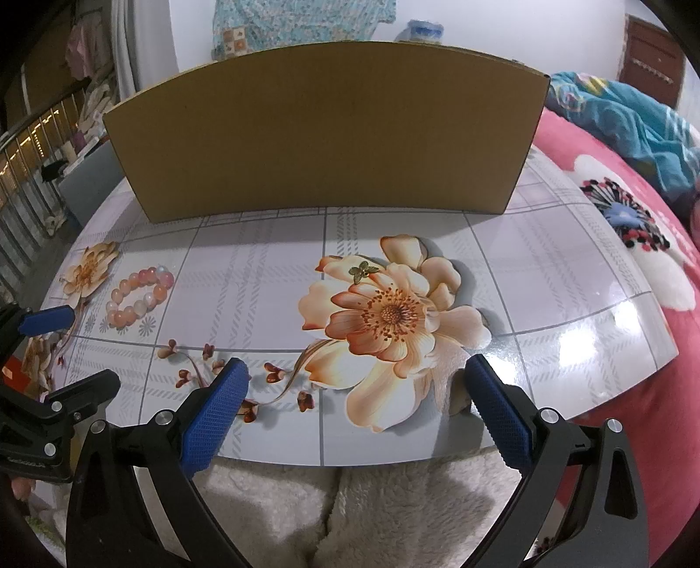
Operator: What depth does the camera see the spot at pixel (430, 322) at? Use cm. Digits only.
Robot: 12.9
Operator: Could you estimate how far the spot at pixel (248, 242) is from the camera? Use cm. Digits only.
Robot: 16.4
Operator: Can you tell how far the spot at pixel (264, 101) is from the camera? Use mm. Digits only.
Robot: 114
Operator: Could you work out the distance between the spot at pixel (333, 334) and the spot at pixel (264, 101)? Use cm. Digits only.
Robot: 12.9
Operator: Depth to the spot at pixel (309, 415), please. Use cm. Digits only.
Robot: 10.3
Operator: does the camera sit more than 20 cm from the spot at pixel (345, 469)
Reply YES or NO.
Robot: NO
